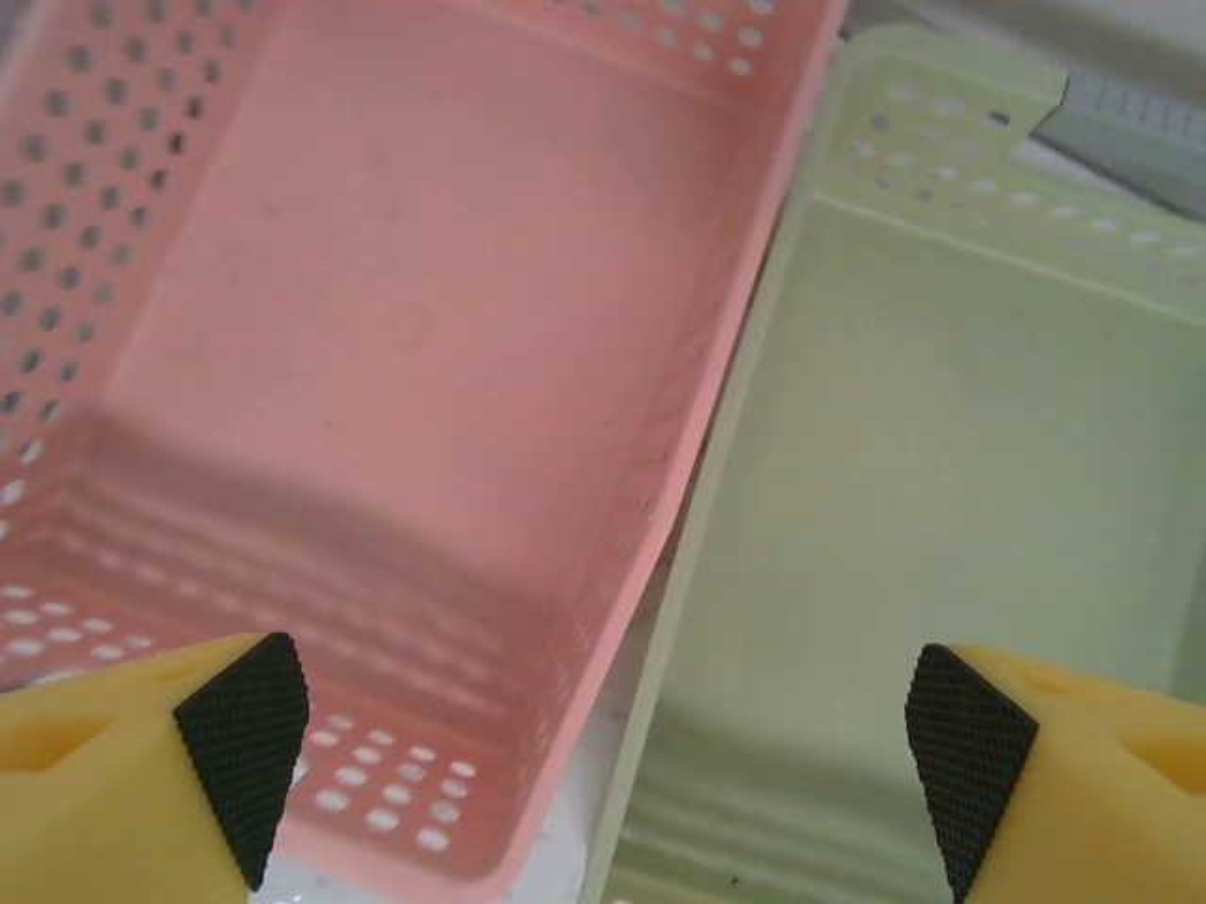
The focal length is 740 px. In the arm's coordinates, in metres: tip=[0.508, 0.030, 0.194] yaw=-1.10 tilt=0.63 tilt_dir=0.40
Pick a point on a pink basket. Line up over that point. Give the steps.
Pink basket: pixel (377, 339)
Where the gripper would land: (586, 598)
Gap right in the picture ≈ -0.079 m
Gap up in the picture ≈ 0.092 m
Picture right, in the arm's axes = (cos(yaw), sin(yaw)) = (cos(-1.10), sin(-1.10)) = (0.454, -0.891)
Picture up, in the arm's axes = (-sin(yaw), cos(yaw)) = (0.891, 0.454)
Move = gap right × picture right + gap up × picture up = -0.079 × (0.454, -0.891) + 0.092 × (0.891, 0.454) = (0.046, 0.112) m
Goal = tip + move = (0.508, 0.030) + (0.046, 0.112) = (0.554, 0.142) m
Distance to move = √(0.046² + 0.112²) = 0.121 m
Lined up to begin with (within 0.02 m)? 0.121 ≥ 0.02, so no
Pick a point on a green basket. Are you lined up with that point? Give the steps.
Green basket: pixel (943, 469)
Where the gripper would land: (586, 598)
Gap right in the picture ≈ 0.135 m
Gap up in the picture ≈ 0.045 m
Picture right, in the arm's axes = (cos(yaw), sin(yaw)) = (cos(-1.10), sin(-1.10)) = (0.454, -0.891)
Picture up, in the arm's axes = (-sin(yaw), cos(yaw)) = (0.891, 0.454)
Move = gap right × picture right + gap up × picture up = 0.135 × (0.454, -0.891) + 0.045 × (0.891, 0.454) = (0.101, -0.100) m
Goal = tip + move = (0.508, 0.030) + (0.101, -0.100) = (0.609, -0.070) m
Distance to move = √(0.101² + (-0.100)²) = 0.142 m
Lined up (within 0.02 m)? 0.142 ≥ 0.02, so no
